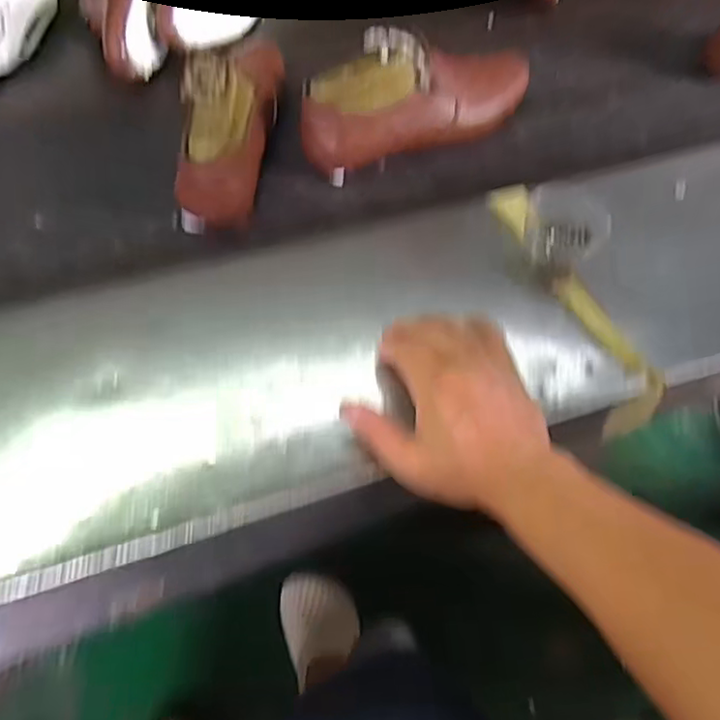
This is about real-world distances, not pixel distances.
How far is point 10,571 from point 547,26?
0.853 metres

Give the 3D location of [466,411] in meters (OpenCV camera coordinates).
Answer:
(0.064, 0.031, 0.376)

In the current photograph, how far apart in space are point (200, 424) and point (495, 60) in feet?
1.755

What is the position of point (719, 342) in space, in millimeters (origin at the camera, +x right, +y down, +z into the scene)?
(330, -16, 581)

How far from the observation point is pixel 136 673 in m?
0.932

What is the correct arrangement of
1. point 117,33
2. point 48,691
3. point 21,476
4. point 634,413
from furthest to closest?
point 48,691 > point 117,33 > point 634,413 > point 21,476

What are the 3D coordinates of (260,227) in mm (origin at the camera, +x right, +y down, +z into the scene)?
(-95, -127, 607)

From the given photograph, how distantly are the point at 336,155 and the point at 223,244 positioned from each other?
0.143 m

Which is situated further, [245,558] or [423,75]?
[423,75]

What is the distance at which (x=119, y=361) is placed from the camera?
45.3cm

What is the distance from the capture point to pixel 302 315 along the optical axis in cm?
49.5

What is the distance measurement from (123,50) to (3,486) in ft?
1.743

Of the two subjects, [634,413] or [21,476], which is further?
[634,413]

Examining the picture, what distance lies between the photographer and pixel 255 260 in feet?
1.871

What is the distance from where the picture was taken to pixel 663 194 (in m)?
0.605

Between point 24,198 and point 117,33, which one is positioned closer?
point 24,198

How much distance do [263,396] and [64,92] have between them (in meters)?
0.596

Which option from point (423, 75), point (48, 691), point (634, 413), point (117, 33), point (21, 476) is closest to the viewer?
point (21, 476)

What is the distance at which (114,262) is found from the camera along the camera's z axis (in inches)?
22.71

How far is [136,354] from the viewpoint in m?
0.460

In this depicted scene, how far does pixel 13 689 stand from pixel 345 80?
3.200 feet

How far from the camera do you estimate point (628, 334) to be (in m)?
0.629

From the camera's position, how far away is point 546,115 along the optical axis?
0.712 metres
